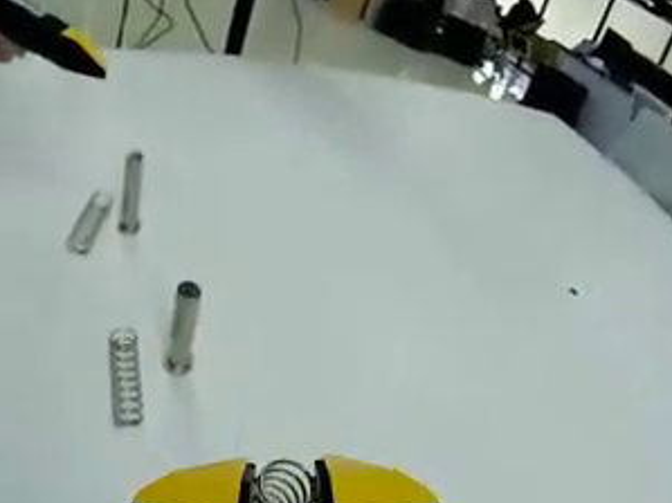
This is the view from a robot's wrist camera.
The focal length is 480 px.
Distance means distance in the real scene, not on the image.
A straight line from the spot at pixel (70, 194) to the spot at pixel (475, 200) would be four hundred five millimetres long.
The photo places the spot at pixel (475, 200) at a depth of five hundred fifteen millimetres.
The spot at pixel (156, 270) and the spot at pixel (637, 501) sit about three hundred seventy-six millimetres from each other.
